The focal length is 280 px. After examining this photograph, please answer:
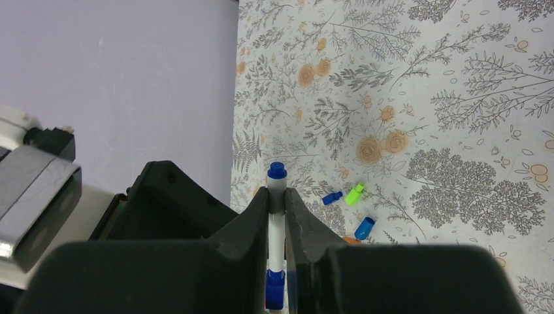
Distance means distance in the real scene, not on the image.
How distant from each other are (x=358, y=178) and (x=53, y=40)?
0.568m

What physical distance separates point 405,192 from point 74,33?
0.617 metres

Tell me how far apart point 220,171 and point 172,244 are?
697mm

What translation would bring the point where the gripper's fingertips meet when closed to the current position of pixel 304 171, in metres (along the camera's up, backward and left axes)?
(0.000, -0.340, -0.044)

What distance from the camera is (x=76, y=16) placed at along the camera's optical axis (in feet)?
1.674

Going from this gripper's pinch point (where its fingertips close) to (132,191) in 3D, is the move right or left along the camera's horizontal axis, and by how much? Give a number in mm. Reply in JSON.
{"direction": "left", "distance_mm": 87}

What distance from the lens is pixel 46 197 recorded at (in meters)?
0.116

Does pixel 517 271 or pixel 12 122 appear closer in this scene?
pixel 12 122

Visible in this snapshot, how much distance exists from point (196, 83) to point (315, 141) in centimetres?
35.5

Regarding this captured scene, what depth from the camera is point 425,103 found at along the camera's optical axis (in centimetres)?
33.2

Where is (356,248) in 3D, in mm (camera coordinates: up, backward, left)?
(-11, -34, -9)

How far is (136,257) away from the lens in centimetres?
3.3

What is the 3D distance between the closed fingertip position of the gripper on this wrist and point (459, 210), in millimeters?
250

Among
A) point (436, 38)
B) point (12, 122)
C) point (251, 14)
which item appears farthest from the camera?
point (251, 14)

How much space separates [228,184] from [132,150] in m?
0.244

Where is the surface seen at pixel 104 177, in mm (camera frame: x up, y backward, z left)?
(-34, -555, 346)

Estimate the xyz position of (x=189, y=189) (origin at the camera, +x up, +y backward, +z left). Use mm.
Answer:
(-19, -185, 59)

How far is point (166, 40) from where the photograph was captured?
61.6 centimetres

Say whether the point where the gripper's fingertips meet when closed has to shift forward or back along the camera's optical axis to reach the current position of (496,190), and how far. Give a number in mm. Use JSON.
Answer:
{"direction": "forward", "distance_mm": 128}

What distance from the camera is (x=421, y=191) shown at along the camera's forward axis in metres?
0.335

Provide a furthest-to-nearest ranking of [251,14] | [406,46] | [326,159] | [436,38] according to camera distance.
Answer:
[251,14] → [326,159] → [406,46] → [436,38]

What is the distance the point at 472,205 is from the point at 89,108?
629 mm

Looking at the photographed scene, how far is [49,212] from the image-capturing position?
0.402 ft

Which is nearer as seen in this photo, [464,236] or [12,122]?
[12,122]

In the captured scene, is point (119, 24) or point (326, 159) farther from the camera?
point (119, 24)

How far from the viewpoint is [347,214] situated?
1.367ft

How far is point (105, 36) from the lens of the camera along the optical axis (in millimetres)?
541
